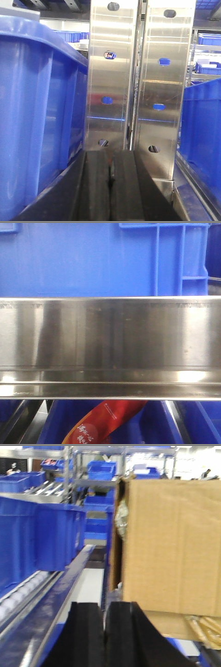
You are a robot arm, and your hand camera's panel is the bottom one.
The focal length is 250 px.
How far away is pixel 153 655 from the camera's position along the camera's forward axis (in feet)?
0.25

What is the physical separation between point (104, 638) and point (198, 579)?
9.62 inches

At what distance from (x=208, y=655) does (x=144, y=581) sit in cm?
12.8

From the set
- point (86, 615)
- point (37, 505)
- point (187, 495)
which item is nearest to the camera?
point (86, 615)

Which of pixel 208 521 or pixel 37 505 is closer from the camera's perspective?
pixel 208 521

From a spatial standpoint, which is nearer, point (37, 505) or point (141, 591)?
point (141, 591)

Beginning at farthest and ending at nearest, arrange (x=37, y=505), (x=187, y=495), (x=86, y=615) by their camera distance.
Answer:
(x=37, y=505)
(x=187, y=495)
(x=86, y=615)

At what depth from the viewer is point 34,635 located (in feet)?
0.88

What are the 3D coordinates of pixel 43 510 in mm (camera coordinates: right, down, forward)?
(-160, -111, 609)

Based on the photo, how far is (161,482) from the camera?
302mm

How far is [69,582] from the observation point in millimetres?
470

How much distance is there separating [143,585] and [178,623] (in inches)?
2.58

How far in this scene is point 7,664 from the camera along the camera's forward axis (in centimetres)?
21.6

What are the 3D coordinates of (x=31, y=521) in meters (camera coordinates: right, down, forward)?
(-0.174, -0.077, 0.559)

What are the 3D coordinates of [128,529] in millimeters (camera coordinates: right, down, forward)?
(22, -33, 311)

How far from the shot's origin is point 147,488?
304 millimetres

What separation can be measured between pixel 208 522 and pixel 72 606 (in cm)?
24.0

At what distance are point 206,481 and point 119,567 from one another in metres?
0.15

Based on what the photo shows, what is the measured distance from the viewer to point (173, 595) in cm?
31.5

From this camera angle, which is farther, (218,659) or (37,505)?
(37,505)

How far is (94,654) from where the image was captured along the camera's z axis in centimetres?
8.1

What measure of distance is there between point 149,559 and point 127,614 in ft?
0.70

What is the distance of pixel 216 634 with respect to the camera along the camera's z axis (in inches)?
12.68
